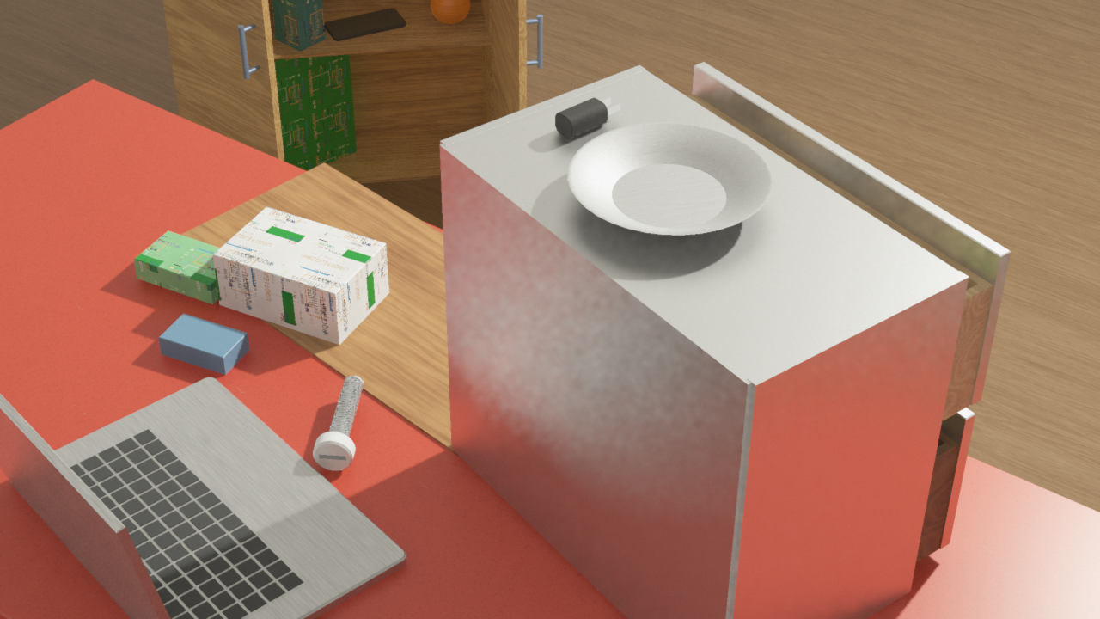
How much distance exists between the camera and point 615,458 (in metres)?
1.434

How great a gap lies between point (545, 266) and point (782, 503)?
0.266m

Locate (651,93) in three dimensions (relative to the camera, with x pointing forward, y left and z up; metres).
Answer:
(1.552, -0.089, 0.190)

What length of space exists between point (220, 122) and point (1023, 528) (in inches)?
86.16

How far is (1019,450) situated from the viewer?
3056mm

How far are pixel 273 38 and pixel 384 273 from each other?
5.932 feet

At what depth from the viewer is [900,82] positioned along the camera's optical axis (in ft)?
13.274

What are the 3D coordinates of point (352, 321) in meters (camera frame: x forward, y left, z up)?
(1.828, 0.204, -0.012)

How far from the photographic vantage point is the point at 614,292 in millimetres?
1339

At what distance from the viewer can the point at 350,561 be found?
1561 mm

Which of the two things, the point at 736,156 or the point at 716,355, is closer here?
the point at 716,355

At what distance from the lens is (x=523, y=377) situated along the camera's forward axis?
4.969 feet

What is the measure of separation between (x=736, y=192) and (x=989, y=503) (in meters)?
0.439

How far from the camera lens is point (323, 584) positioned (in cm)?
153.9

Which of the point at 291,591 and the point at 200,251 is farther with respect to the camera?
the point at 200,251

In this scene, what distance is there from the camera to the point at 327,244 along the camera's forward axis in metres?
1.843
